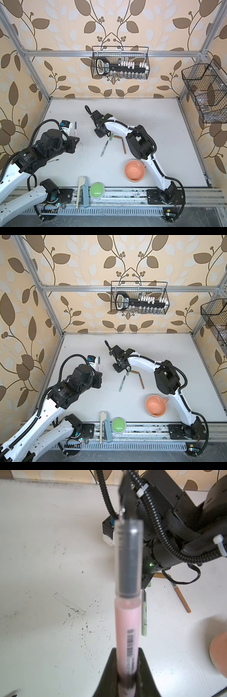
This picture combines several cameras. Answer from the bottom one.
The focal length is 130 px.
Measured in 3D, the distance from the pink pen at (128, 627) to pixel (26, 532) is 43 centimeters.
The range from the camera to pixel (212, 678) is 30 centimeters.
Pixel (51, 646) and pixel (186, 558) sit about 31 centimeters from each other.
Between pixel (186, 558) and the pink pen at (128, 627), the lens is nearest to the pink pen at (128, 627).
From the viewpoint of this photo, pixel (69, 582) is 35 centimeters away.
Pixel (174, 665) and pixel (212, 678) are 11 centimeters apart.
